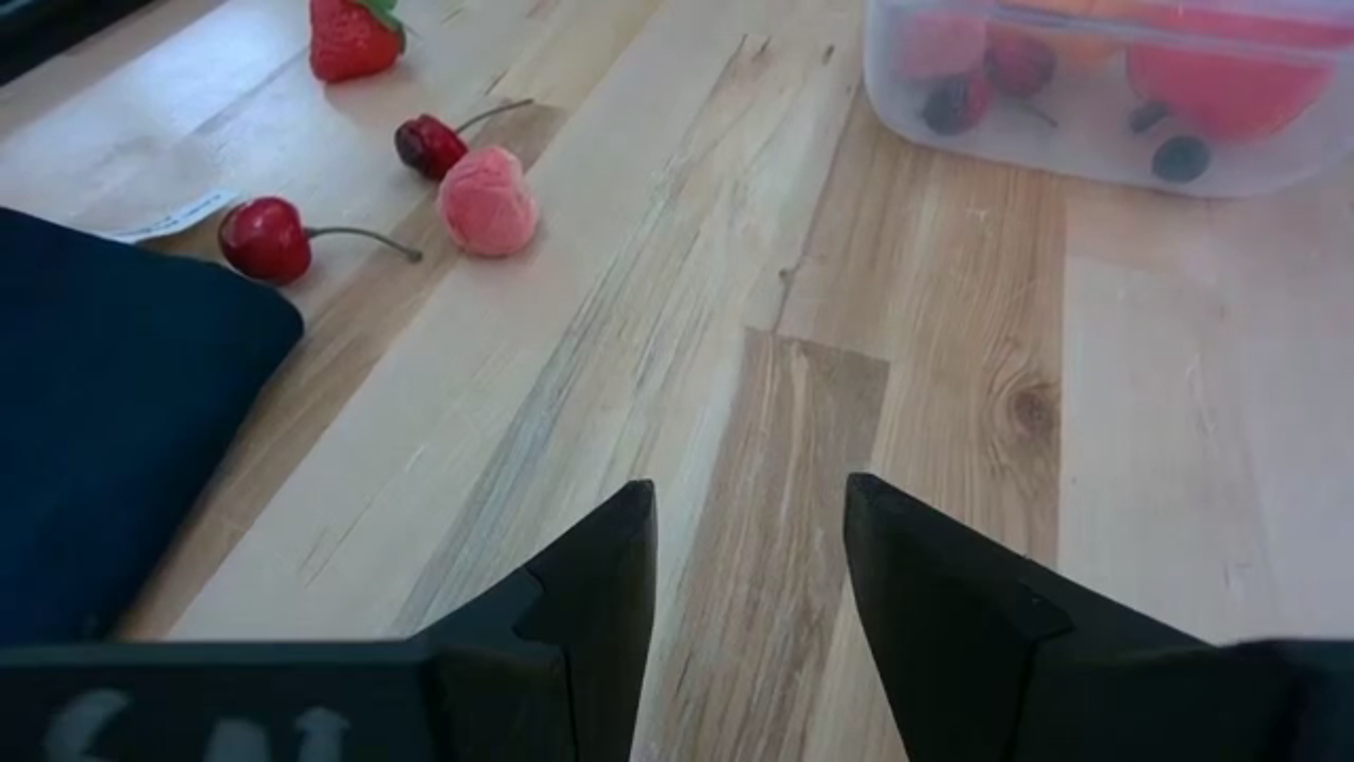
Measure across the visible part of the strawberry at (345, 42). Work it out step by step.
Actual size ≈ 3.5 cm
Edges: (309, 42), (405, 42)
Size in the image = 405 - 309 = 96 px
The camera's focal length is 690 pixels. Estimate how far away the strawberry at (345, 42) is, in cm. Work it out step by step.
Distance = focal length × actual size / size in the image = 690 × 3.5 / 96 = 25.2 cm
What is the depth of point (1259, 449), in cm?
16.7
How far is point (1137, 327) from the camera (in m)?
0.191
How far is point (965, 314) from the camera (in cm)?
19.5
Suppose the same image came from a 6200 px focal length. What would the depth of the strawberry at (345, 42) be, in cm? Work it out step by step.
Distance = focal length × actual size / size in the image = 6200 × 3.5 / 96 = 226.0 cm
